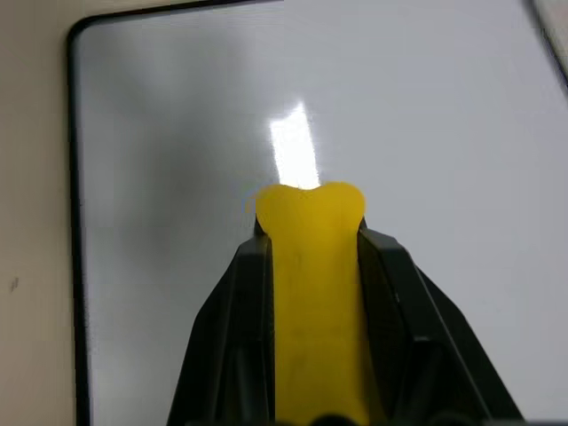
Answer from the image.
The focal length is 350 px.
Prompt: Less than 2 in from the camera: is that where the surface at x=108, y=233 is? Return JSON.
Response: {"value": false}

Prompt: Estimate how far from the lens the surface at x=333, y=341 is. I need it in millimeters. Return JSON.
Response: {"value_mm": 80}

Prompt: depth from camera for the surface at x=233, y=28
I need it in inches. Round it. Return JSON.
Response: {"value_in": 5}

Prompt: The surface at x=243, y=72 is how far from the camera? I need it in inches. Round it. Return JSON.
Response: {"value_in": 5}

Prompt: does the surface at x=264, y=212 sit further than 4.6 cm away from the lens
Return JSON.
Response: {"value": true}

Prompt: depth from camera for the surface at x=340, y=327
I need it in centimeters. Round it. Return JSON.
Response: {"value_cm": 8}

